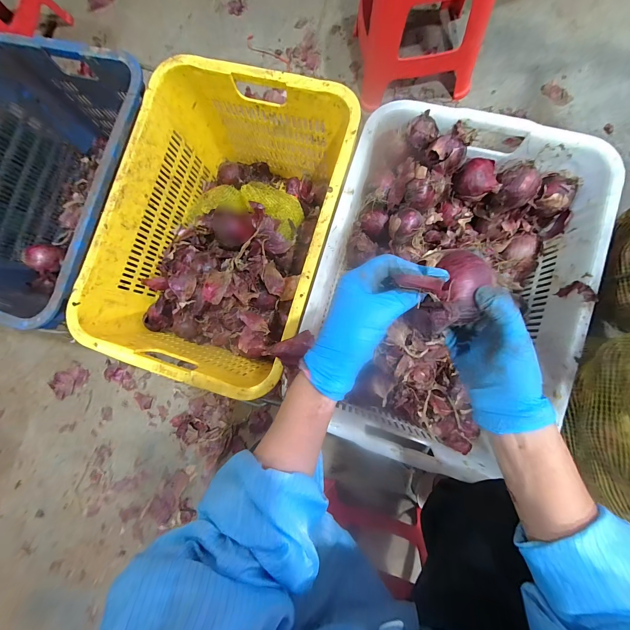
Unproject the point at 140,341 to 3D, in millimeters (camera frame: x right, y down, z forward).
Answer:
(-367, 55, 593)

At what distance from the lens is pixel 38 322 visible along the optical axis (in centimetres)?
55.3

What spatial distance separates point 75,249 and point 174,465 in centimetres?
61.5

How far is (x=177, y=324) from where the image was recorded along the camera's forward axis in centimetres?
70.6

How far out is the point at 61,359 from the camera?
0.877 m

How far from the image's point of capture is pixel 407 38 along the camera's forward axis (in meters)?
0.847

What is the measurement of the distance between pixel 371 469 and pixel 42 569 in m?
0.971

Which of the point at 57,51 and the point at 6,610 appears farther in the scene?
the point at 6,610

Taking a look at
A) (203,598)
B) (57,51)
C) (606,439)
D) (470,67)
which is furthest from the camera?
(470,67)

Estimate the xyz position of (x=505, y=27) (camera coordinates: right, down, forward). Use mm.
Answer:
(562, -849, 834)

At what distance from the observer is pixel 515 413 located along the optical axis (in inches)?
10.05

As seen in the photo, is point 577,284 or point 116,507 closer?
point 577,284

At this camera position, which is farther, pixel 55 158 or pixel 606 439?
pixel 55 158

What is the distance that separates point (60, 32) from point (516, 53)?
1.498m

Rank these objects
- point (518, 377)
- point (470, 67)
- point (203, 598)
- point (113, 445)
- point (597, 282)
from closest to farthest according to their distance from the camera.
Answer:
point (203, 598), point (518, 377), point (597, 282), point (470, 67), point (113, 445)

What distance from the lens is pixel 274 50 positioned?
0.890m

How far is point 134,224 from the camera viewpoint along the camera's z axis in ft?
2.004

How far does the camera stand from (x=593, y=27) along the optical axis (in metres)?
0.777

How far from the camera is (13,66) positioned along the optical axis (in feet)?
2.214

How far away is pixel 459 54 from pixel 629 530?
3.113 feet

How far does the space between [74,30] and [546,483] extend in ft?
5.727

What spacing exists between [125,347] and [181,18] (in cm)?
112.6

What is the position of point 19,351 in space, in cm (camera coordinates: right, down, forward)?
(-94.0, 11.7, 89.9)
